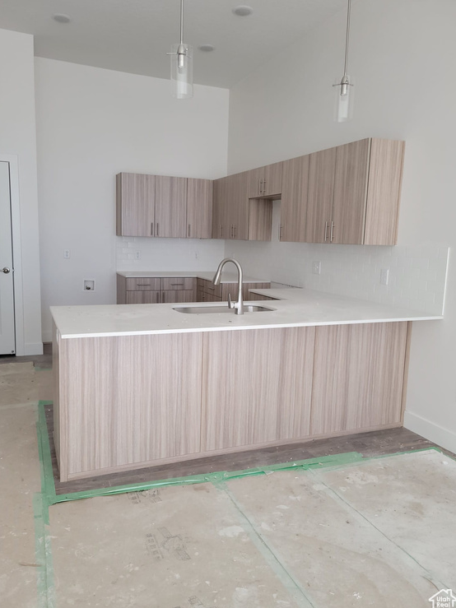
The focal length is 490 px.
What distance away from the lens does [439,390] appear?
10.7 feet

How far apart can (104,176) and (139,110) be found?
92 centimetres

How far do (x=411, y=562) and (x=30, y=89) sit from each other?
5137mm

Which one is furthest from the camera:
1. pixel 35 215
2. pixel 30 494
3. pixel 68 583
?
pixel 35 215

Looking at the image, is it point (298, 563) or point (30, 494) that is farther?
point (30, 494)

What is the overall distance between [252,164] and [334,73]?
170cm

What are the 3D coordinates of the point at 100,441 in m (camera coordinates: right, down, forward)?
(-0.70, 0.76, 2.68)

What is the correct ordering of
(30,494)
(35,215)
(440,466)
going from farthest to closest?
(35,215) > (440,466) > (30,494)

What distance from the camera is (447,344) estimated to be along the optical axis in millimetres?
3181

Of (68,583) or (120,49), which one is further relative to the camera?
(120,49)

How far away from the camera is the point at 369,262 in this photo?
3.87 m

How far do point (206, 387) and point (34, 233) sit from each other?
10.4 ft

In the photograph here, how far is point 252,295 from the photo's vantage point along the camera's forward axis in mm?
4563

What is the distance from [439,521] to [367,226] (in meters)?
1.94

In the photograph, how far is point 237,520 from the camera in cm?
229

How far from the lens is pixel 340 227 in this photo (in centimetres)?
365

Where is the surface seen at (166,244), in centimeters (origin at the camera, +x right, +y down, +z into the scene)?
(-79, -76, 627)

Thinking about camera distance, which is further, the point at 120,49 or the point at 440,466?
the point at 120,49

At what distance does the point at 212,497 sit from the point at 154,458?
1.60 ft

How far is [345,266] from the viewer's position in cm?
417

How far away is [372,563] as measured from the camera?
202 centimetres

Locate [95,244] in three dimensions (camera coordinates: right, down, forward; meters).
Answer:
(-1.61, -0.72, 5.90)

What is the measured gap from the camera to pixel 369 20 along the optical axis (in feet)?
12.4
